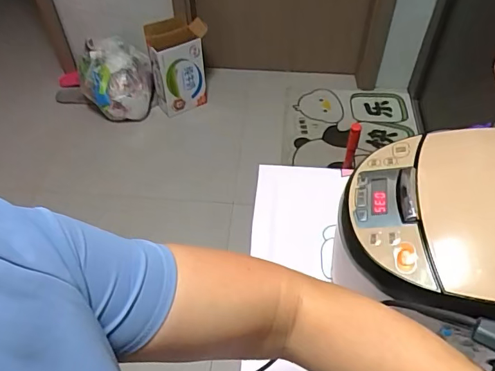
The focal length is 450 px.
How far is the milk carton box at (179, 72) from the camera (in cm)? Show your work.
Edge pixels: (172, 17), (190, 109)
Physical size ~ 38.9 cm
Size in the image = sqrt((190 - 172)**2 + (109 - 17)**2) = 94 px
Distance = focal length * physical size / size in the image = 450 * 38.9 / 94 = 186.2 cm
